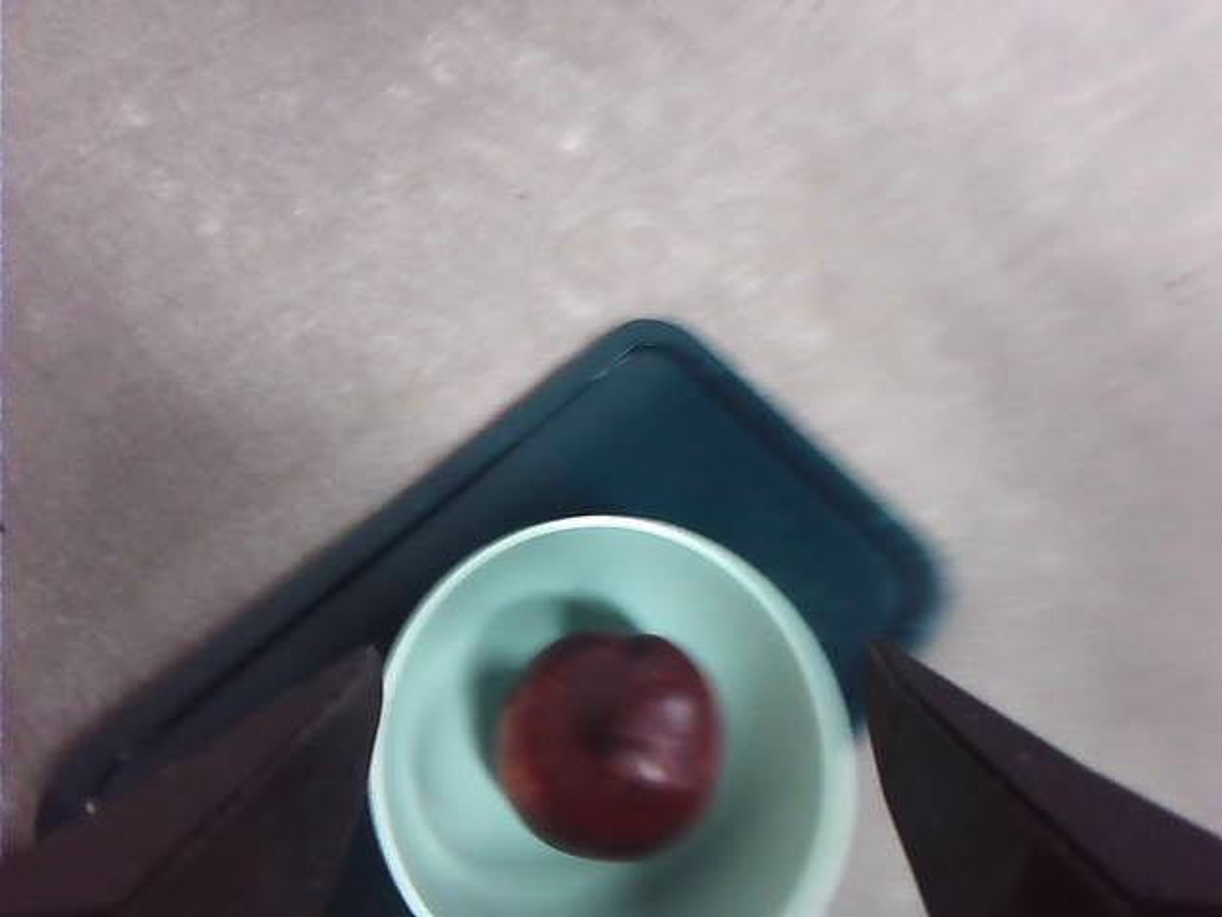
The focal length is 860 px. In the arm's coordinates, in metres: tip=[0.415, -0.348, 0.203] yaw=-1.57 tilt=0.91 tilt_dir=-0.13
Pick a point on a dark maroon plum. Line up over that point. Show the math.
Dark maroon plum: at (611, 742)
Where the gripper would land: (550, 813)
Offset right in the picture ~ 0.014 m
Offset up in the picture ~ 0.015 m
Picture right, in the arm's axes = (cos(yaw), sin(yaw)) = (cos(-1.57), sin(-1.57)) = (0.001, -1.000)
Picture up, in the arm's axes = (-sin(yaw), cos(yaw)) = (1.000, 0.001)
Move = offset right * picture right + offset up * picture up = 0.014 * (0.001, -1.000) + 0.015 * (1.000, 0.001) = (0.015, -0.014) m
Target = tip + move = (0.415, -0.348) + (0.015, -0.014) = (0.430, -0.362) m
Length of the move = sqrt(0.015**2 + (-0.014)**2) = 0.021 m
Lined up already (within 0.02 m)? 0.021 >= 0.02, so no
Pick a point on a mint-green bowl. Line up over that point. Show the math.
Mint-green bowl: at (781, 661)
Where the gripper would land: (550, 813)
Offset right in the picture ~ 0.065 m
Offset up in the picture ~ 0.041 m
Picture right, in the arm's axes = (cos(yaw), sin(yaw)) = (cos(-1.57), sin(-1.57)) = (0.001, -1.000)
Picture up, in the arm's axes = (-sin(yaw), cos(yaw)) = (1.000, 0.001)
Move = offset right * picture right + offset up * picture up = 0.065 * (0.001, -1.000) + 0.041 * (1.000, 0.001) = (0.041, -0.065) m
Target = tip + move = (0.415, -0.348) + (0.041, -0.065) = (0.456, -0.413) m
Length of the move = sqrt(0.041**2 + (-0.065)**2) = 0.077 m
Lined up already (within 0.02 m)? 0.077 >= 0.02, so no
